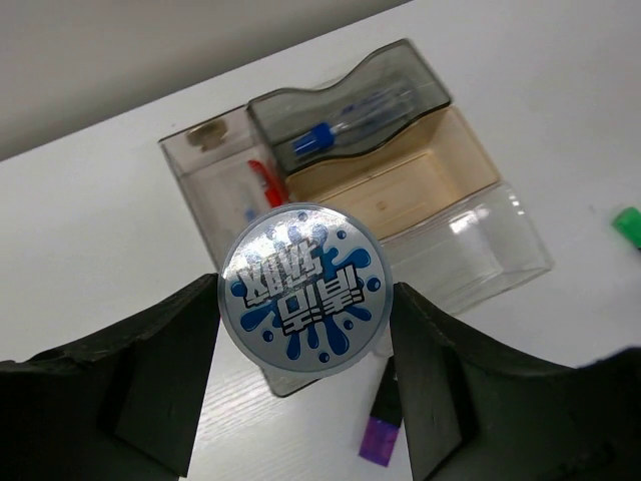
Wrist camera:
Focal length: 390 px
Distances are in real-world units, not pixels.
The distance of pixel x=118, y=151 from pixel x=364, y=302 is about 35 centimetres.
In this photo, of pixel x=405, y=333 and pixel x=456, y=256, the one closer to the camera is pixel x=405, y=333.
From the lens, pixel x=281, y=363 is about 14 centimetres away.
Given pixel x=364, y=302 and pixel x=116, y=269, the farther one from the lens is pixel x=116, y=269.
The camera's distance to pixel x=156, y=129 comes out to 40 centimetres.
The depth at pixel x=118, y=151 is 39 centimetres.
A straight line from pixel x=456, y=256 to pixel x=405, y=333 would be 27 centimetres long.
